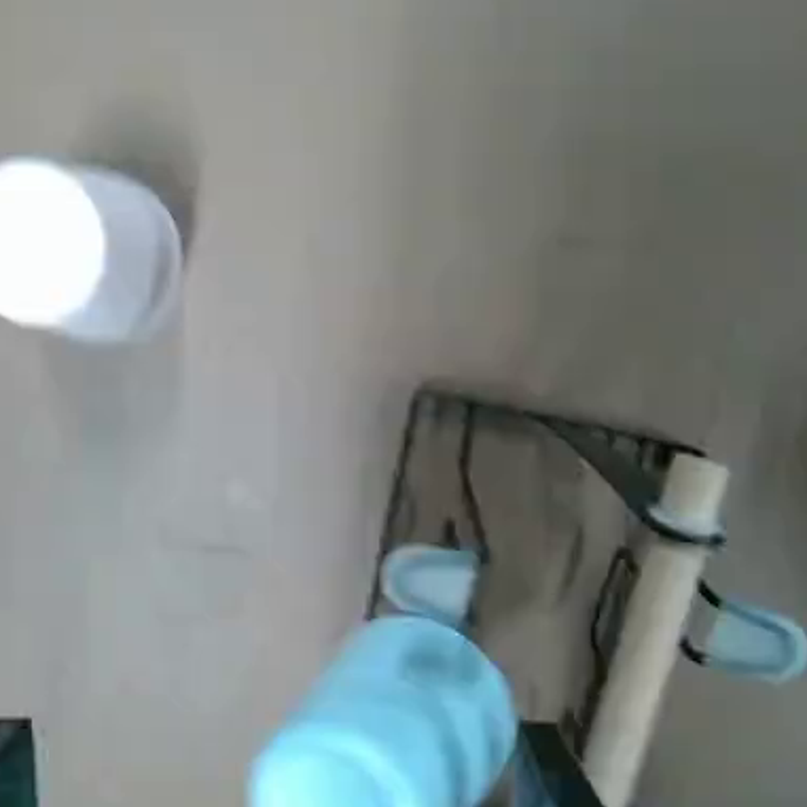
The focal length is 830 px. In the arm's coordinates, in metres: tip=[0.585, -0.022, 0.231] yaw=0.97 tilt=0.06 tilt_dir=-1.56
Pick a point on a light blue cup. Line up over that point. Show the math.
Light blue cup: at (397, 742)
Going straight down, the gripper lands at: (338, 498)
Gap right in the picture ≈ 0.023 m
Gap up in the picture ≈ -0.016 m
Picture right, in the arm's axes = (cos(yaw), sin(yaw)) = (cos(0.97), sin(0.97)) = (0.565, 0.825)
Picture up, in the arm's axes = (-sin(yaw), cos(yaw)) = (-0.825, 0.565)
Move = gap right × picture right + gap up × picture up = 0.023 × (0.565, 0.825) + (-0.016) × (-0.825, 0.565) = (0.026, 0.010) m
Goal = tip + move = (0.585, -0.022) + (0.026, 0.010) = (0.611, -0.012) m
Length of the move = √(0.026² + 0.010²) = 0.028 m
Lined up already (within 0.02 m)? 0.028 ≥ 0.02, so no
